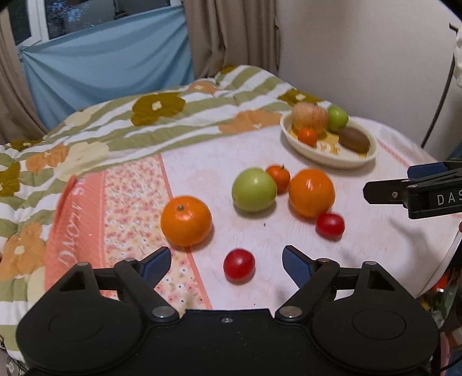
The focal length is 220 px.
Query: Is the green apple under 9 cm across?
Result: yes
Query: The pink cloth @ (x=202, y=162) is fixed in place; which horizontal direction should the small mandarin be shifted to reach it?
Result: left
Query: Along the camera's axes, how far is it from the green apple @ (x=254, y=189) to the small mandarin @ (x=278, y=177) in each of left/right, up/down and forward/back? A rough figure will do.
Result: right 4 cm; up 2 cm; forward 3 cm
